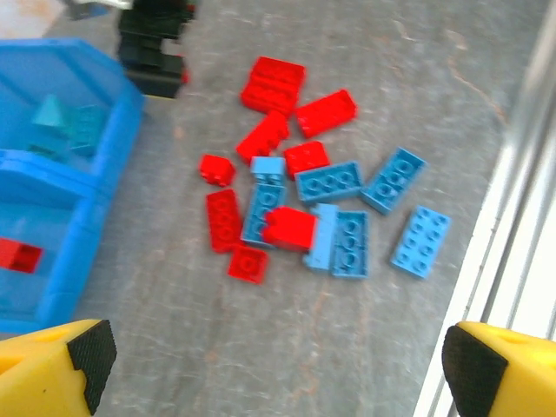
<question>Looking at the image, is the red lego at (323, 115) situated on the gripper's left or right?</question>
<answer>right</answer>
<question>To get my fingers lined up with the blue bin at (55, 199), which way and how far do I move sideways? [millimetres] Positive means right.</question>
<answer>-259</answer>
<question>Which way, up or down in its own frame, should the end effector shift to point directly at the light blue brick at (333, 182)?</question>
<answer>down</answer>
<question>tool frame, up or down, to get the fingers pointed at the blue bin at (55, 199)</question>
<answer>down</answer>
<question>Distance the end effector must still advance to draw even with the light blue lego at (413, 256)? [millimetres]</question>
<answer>196</answer>
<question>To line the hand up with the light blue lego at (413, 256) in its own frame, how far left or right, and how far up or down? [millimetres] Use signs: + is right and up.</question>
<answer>[125, -103]</answer>
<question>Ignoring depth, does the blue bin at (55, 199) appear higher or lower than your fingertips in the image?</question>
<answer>higher</answer>
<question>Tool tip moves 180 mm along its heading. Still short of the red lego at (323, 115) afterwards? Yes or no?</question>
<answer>yes</answer>
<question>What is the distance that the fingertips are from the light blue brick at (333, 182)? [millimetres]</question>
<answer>279</answer>
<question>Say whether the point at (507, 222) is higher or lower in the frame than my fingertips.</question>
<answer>higher</answer>
